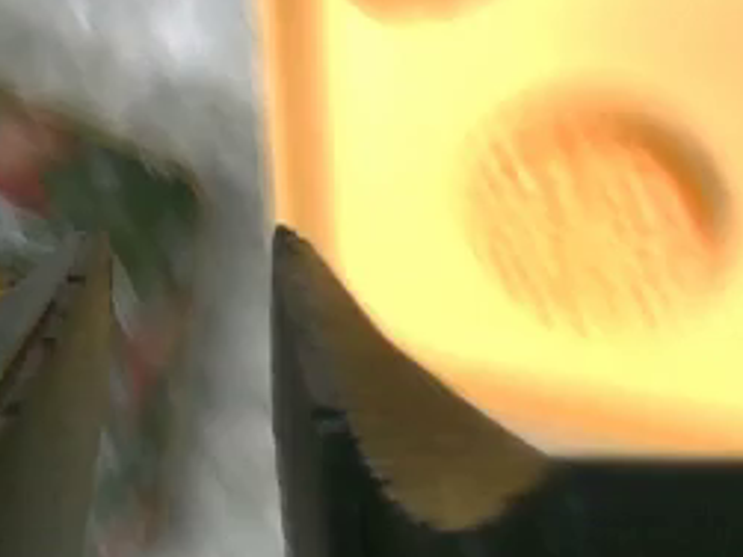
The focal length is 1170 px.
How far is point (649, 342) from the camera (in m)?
0.25
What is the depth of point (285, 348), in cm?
10.7
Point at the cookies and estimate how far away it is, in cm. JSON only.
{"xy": [596, 208], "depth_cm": 24.1}
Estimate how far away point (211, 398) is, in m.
0.33
